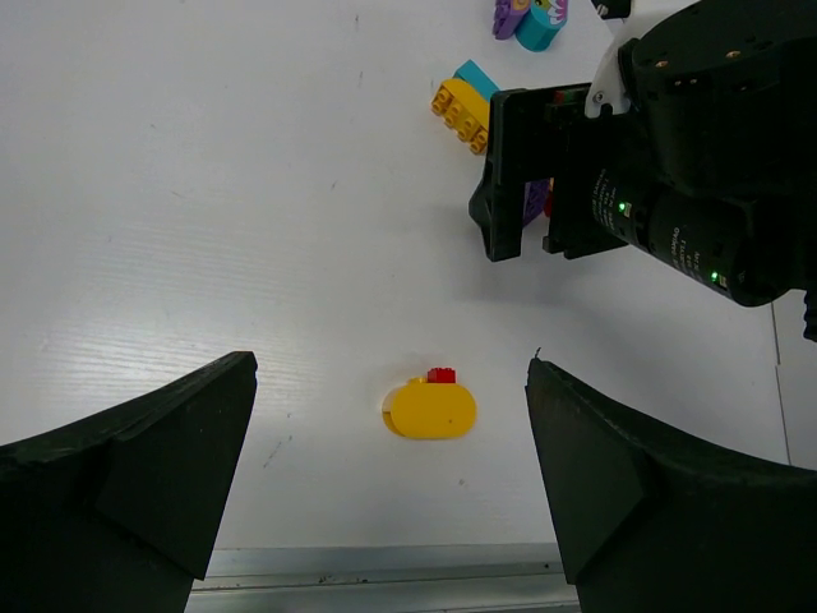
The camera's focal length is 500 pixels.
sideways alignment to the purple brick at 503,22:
right: 0.089 m
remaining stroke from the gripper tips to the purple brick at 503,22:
0.412 m
